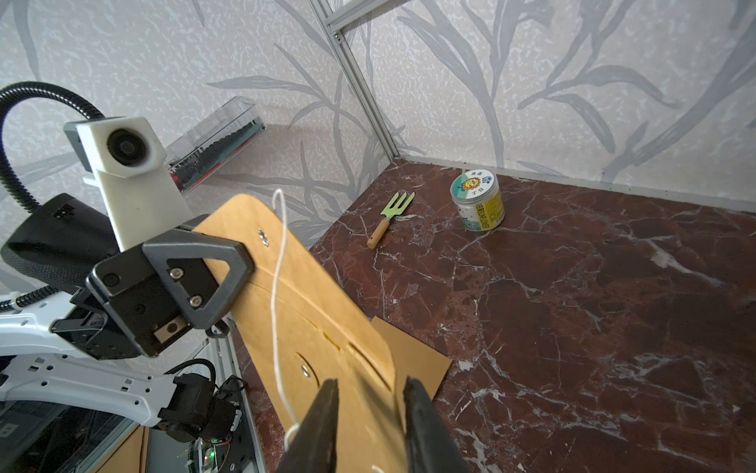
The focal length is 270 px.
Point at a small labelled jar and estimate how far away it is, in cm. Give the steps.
Location: (476, 196)
Edge pixels: (457, 206), (500, 195)
Apparent span = √((500 − 457)² + (206 − 195)²) = 44 px
Physical span ≈ 7.7 cm
Distance from the camera = focal length × physical span / apparent span = 270 × 7.7 / 44 = 47.2 cm
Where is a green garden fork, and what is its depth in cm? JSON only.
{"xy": [395, 207], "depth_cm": 70.6}
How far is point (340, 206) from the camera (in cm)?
90.0
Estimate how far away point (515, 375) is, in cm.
35.9
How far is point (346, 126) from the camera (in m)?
0.83
